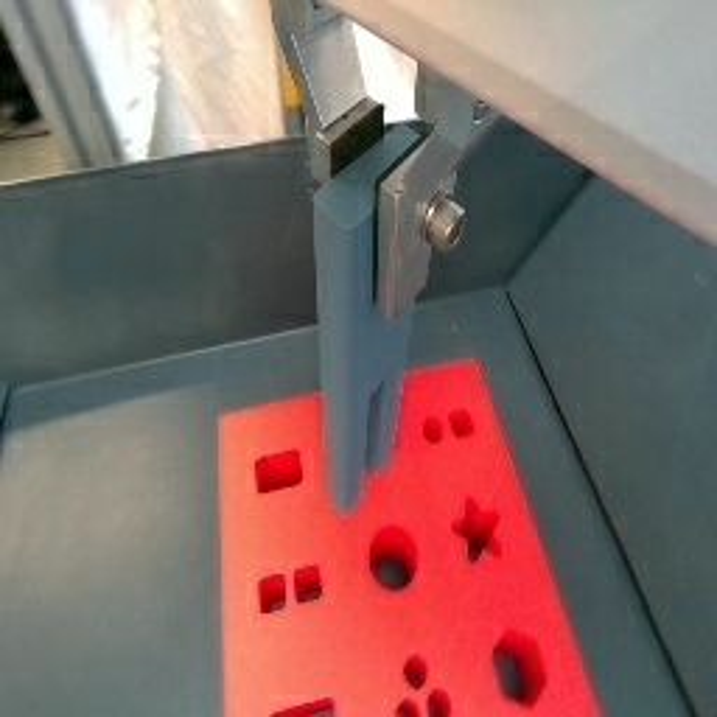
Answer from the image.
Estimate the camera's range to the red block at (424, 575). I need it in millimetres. Depth: 305 mm.
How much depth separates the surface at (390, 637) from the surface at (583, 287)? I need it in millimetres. 136 mm farther.
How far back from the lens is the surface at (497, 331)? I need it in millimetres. 471 mm, roughly.
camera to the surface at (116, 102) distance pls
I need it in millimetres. Approximately 397 mm.
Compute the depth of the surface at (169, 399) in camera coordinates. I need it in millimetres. That's 430 mm.
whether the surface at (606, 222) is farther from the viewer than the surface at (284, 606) yes
